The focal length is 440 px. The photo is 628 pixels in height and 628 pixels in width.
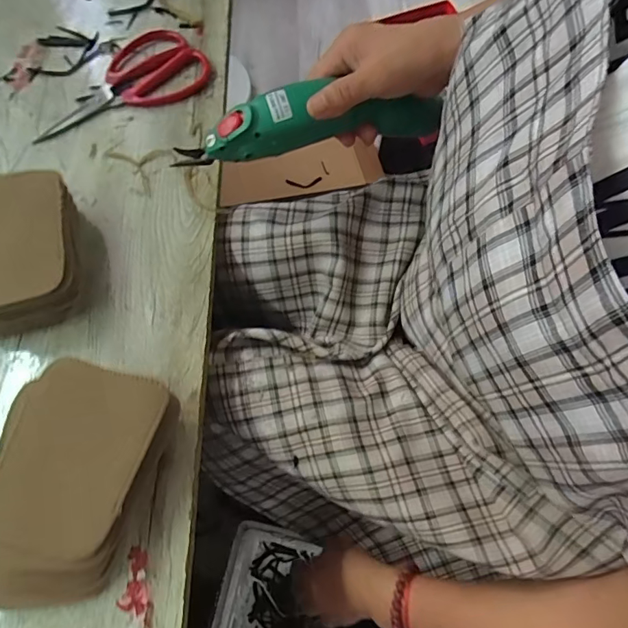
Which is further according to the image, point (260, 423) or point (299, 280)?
point (299, 280)

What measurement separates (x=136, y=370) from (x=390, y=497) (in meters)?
0.218

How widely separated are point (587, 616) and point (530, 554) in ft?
0.142

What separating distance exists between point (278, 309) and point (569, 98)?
0.977ft

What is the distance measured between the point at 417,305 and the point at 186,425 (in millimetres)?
213

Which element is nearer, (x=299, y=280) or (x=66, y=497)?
(x=66, y=497)

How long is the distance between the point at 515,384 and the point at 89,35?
602 mm

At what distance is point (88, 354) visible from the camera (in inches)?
13.81

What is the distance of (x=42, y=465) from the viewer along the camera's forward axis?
10.24 inches

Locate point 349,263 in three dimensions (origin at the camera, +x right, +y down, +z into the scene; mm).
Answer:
(32, -45, 416)

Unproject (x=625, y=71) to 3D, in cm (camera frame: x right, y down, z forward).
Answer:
(12.5, -9.6, 19.0)

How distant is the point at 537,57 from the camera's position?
0.732 ft

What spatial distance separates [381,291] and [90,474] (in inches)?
10.96

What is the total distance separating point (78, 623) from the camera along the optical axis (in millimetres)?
265

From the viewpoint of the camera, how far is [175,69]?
0.492m

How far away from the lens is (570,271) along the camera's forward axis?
0.565ft

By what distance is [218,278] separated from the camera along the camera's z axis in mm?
422

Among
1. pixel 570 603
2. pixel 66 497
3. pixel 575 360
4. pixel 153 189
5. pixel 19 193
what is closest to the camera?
pixel 575 360

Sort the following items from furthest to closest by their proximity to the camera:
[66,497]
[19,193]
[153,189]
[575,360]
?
[153,189], [19,193], [66,497], [575,360]

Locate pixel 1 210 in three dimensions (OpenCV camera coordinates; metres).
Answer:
(-0.246, -0.080, 0.347)

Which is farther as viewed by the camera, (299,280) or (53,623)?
(299,280)

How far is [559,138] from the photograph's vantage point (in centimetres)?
19.5

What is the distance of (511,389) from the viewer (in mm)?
223
